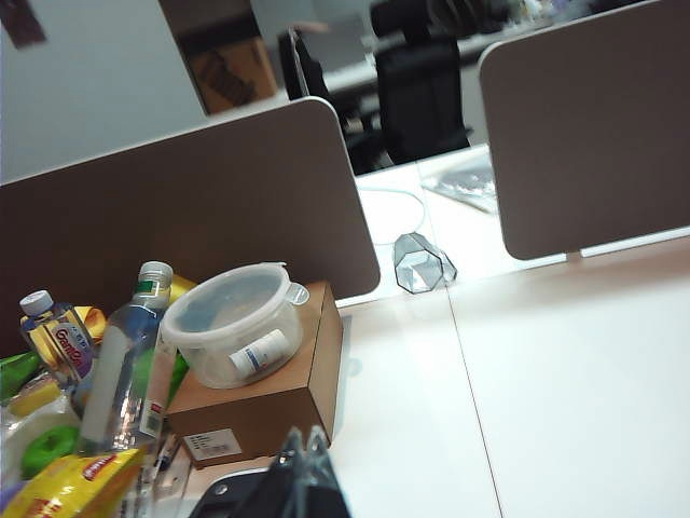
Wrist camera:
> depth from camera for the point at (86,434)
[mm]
~517 millimetres
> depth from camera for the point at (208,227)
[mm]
~739 millimetres
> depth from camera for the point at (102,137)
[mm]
~3064 millimetres
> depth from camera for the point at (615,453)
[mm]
~468 millimetres
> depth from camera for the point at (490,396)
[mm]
~574 millimetres
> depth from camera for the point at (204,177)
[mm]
~705 millimetres
